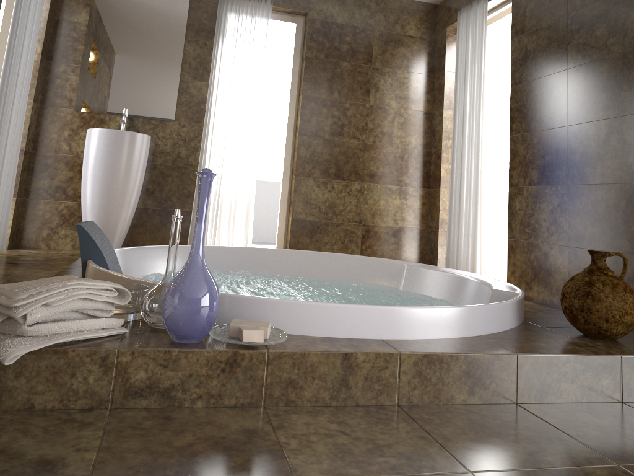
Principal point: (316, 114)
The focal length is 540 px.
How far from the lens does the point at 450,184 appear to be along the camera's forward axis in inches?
175

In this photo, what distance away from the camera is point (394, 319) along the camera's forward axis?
4.83 feet

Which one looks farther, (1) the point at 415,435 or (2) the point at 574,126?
(2) the point at 574,126

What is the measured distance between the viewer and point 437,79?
5016 mm

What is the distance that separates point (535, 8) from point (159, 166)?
307 centimetres

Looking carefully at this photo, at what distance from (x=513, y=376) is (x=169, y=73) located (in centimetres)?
365

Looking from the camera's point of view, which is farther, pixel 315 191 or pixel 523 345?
pixel 315 191

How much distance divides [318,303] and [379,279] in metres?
1.59

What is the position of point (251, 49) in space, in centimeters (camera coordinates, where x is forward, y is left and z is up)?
(462, 57, 56)

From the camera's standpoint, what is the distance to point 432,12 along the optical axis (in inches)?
204

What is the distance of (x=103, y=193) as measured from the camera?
12.4 feet

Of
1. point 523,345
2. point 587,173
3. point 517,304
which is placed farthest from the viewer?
point 587,173

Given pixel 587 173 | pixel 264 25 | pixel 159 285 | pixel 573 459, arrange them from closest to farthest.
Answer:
pixel 573 459, pixel 159 285, pixel 587 173, pixel 264 25

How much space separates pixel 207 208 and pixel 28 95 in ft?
10.6

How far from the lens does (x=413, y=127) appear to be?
16.2 feet

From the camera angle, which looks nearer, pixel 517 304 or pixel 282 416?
pixel 282 416

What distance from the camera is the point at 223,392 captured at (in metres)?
1.21

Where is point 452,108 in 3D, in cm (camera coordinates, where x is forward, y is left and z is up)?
(485, -123, 6)

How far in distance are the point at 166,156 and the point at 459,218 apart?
2.40m

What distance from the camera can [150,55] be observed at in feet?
14.5

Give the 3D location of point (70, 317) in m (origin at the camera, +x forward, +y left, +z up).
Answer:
(1.23, 0.57, -0.47)

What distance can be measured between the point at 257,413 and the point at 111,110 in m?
3.51

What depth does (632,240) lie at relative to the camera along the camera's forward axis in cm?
270
